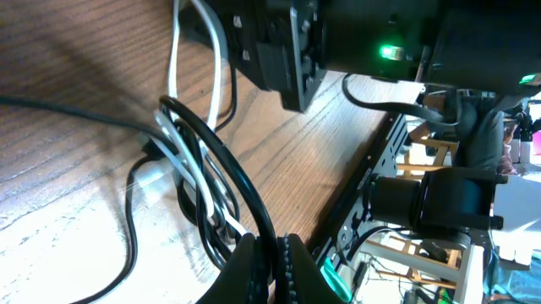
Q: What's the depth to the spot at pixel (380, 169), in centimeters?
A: 41.1
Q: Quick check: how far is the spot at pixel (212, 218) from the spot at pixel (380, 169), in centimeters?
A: 30.0
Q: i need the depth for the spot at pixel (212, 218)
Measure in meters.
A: 0.192
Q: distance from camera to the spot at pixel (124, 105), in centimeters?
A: 17.1
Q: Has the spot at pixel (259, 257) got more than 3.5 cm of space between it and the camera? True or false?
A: true
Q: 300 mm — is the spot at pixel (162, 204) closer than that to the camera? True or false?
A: true
